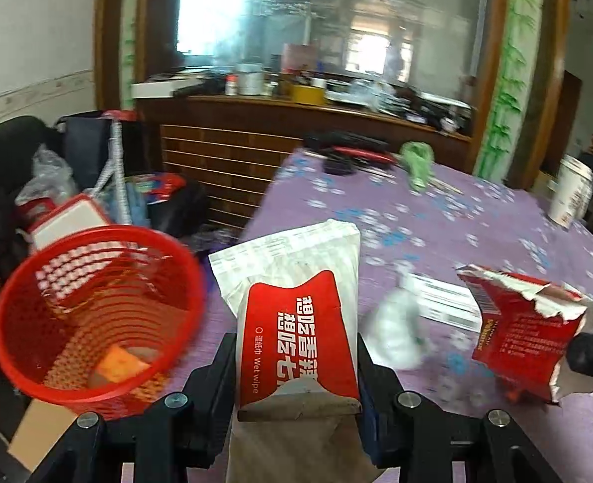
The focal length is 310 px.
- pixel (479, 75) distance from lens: 76.9 cm
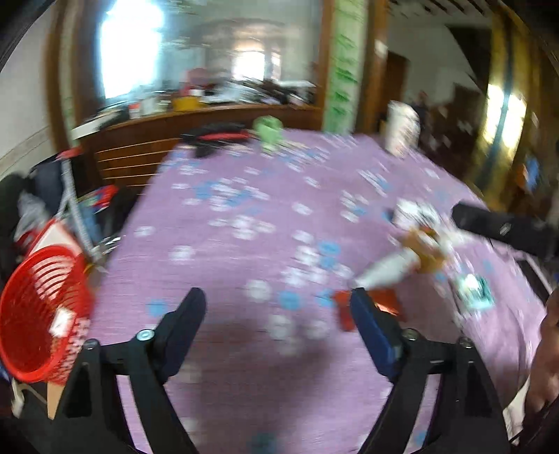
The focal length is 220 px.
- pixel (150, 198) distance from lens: 34.4 cm
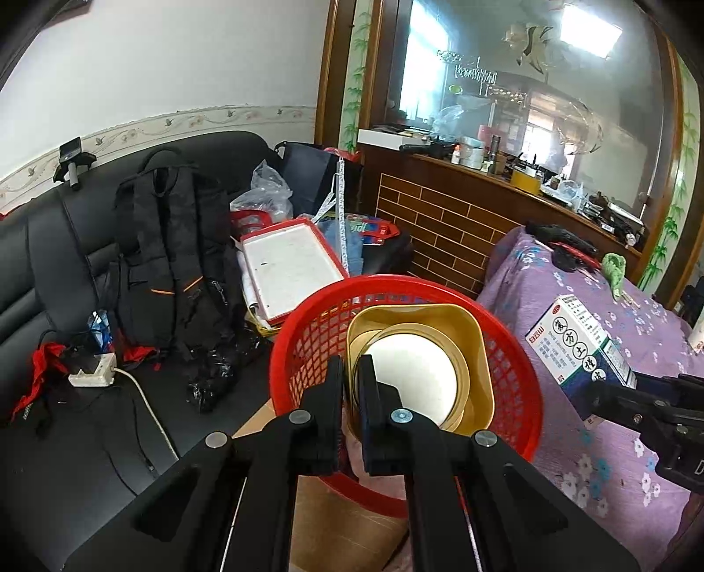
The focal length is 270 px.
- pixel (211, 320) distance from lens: 56.7 cm
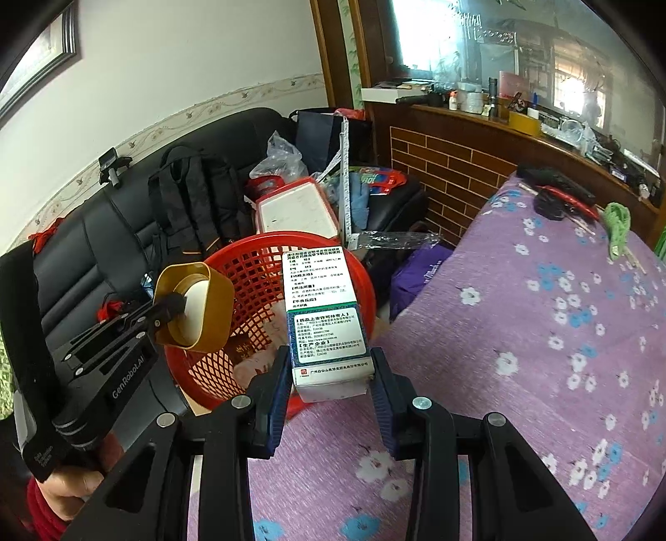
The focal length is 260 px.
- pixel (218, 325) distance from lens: 16.4 cm
